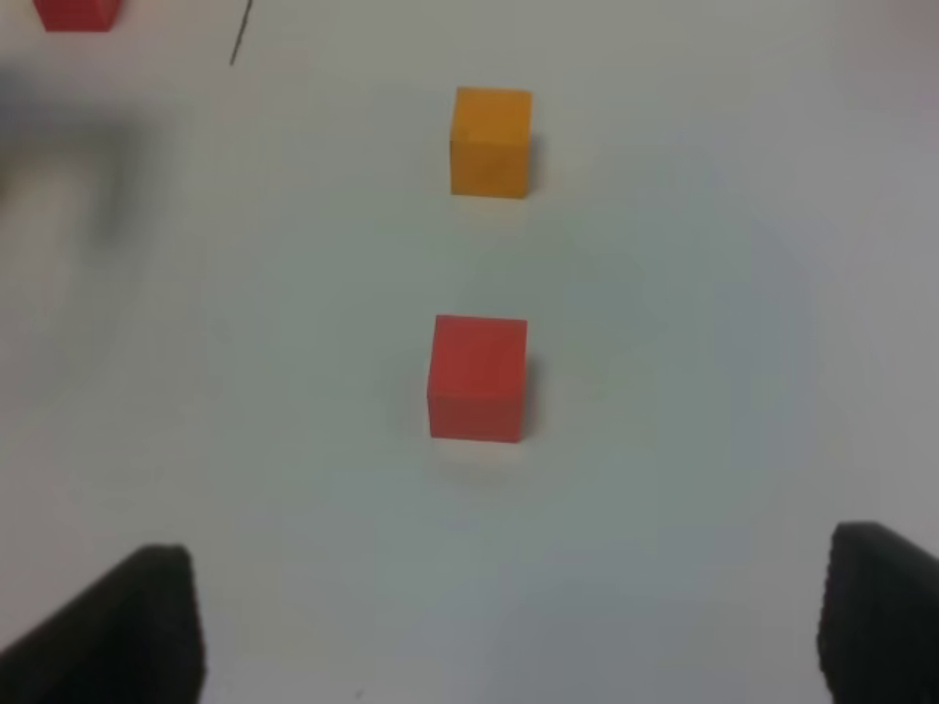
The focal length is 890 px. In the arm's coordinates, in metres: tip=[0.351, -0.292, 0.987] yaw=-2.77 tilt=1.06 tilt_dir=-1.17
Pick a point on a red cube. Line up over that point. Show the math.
Red cube: pixel (477, 360)
Where the gripper would land: below the image
Offset right in the image ≈ -0.001 m
Offset up in the image ≈ 0.175 m
Image right, in the arm's axes = (cos(yaw), sin(yaw)) = (cos(-2.77), sin(-2.77)) = (-0.932, -0.363)
Image up, in the arm's axes = (-sin(yaw), cos(yaw)) = (0.363, -0.932)
Move = offset right · image right + offset up · image up = -0.001 · (-0.932, -0.363) + 0.175 · (0.363, -0.932) = (0.064, -0.163) m
Goal = tip + move = (0.351, -0.292) + (0.064, -0.163) = (0.415, -0.455) m
Distance to move = √(0.064² + (-0.163)²) = 0.175 m
Lined up before the move (within 0.02 m)? 0.175 ≥ 0.02, so no
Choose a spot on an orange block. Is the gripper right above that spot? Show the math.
Orange block: pixel (490, 132)
Where the gripper would land: below the image
Offset right in the image ≈ 0.008 m
Offset up in the image ≈ 0.316 m
Image right, in the arm's axes = (cos(yaw), sin(yaw)) = (cos(-2.77), sin(-2.77)) = (-0.932, -0.363)
Image up, in the arm's axes = (-sin(yaw), cos(yaw)) = (0.363, -0.932)
Move = offset right · image right + offset up · image up = 0.008 · (-0.932, -0.363) + 0.316 · (0.363, -0.932) = (0.107, -0.297) m
Goal = tip + move = (0.351, -0.292) + (0.107, -0.297) = (0.458, -0.589) m
Distance to move = √(0.107² + (-0.297)²) = 0.316 m
Lined up (within 0.02 m)? 0.316 ≥ 0.02, so no
